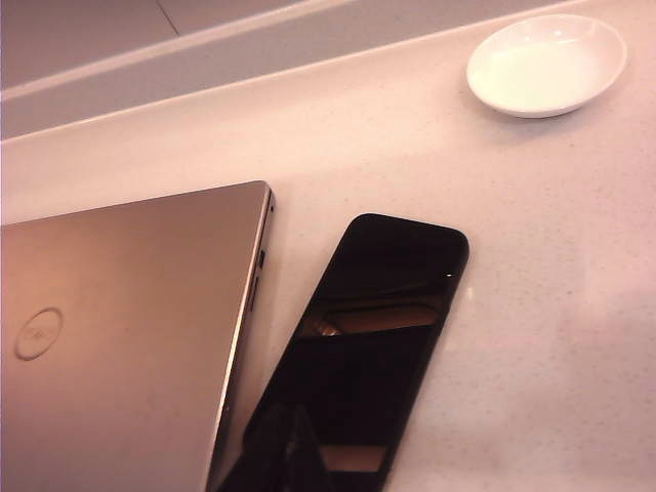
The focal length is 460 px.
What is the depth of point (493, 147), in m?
0.322
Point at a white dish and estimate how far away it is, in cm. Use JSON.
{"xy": [545, 64], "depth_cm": 34.0}
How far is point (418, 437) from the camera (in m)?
0.235
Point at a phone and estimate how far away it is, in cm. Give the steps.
Pixel: (359, 350)
Edges: (303, 314), (423, 374)
Span in the image = sqrt((423 - 303)^2 + (374 - 314)^2) = 134 px
True span ≈ 7.9 cm
Distance = focal length * true span / span in the image = 460 * 7.9 / 134 = 27.1 cm
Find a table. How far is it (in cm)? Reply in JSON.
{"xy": [533, 309], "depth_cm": 25.2}
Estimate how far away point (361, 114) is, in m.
0.387
